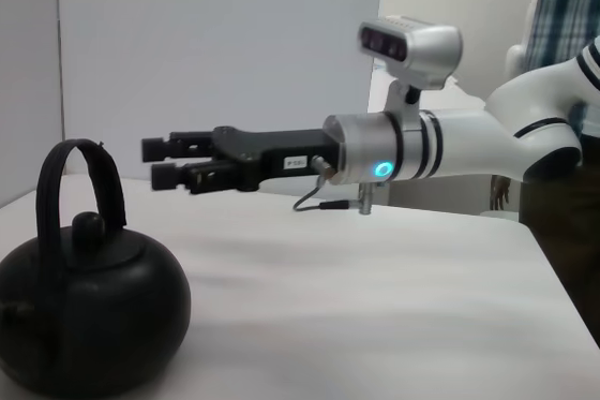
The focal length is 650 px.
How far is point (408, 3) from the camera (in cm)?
245.5
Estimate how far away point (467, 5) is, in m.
2.42
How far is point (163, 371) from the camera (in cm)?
45.2
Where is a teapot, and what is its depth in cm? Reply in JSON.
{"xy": [81, 317], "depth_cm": 38.2}
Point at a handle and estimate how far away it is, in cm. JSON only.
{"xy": [103, 173], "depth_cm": 44.7}
